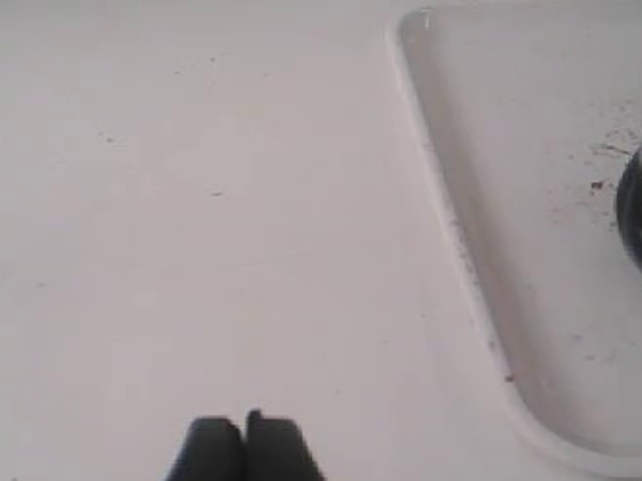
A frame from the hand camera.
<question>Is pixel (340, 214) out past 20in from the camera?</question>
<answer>nope</answer>
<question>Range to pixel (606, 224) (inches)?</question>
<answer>Close to 14.2in.</answer>
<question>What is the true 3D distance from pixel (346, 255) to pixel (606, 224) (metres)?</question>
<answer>approx 0.097m</answer>
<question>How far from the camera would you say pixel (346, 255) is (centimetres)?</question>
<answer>The camera is 34.4cm from pixel (346, 255).</answer>
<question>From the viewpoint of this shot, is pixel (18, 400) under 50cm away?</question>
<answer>yep</answer>
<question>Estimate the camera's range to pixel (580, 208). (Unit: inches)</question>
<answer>14.5in, roughly.</answer>
